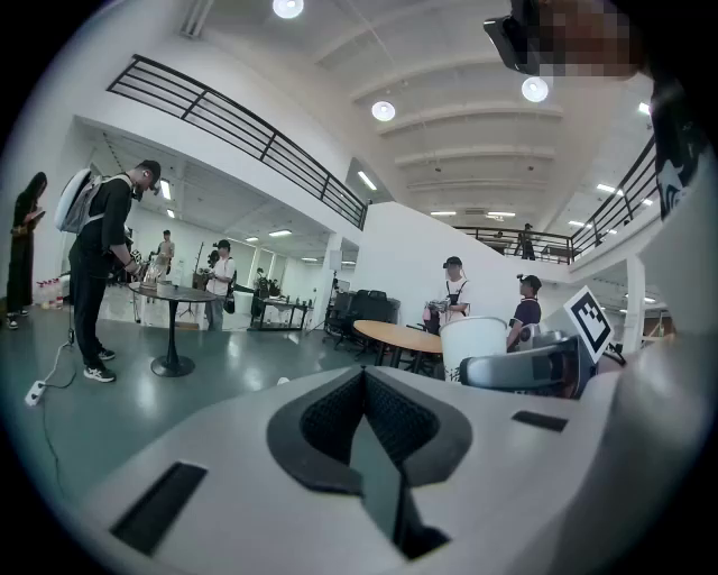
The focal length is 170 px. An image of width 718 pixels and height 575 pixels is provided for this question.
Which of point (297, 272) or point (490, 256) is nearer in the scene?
point (490, 256)

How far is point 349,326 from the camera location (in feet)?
9.43

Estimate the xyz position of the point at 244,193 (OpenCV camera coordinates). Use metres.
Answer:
(-2.475, -1.985, 2.936)

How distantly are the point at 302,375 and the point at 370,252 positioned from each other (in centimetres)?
328.0

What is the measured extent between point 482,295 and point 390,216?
282.3 cm

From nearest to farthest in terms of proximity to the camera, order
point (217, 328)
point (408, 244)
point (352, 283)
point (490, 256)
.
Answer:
1. point (217, 328)
2. point (490, 256)
3. point (408, 244)
4. point (352, 283)

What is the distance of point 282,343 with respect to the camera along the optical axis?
245.7cm

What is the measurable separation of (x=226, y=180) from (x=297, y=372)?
3.62 metres

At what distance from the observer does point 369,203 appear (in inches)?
189.55

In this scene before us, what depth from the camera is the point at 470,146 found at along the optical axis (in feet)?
12.00

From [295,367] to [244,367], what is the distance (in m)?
0.58

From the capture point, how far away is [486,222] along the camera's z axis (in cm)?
613.2

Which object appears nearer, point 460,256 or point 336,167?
point 460,256

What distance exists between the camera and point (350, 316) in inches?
106.60

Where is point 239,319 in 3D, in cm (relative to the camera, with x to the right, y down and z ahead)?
(-296.9, 81.8, 362.7)

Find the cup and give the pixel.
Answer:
(481,344)

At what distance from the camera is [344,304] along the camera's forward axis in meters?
3.45

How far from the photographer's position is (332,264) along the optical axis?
321.6cm
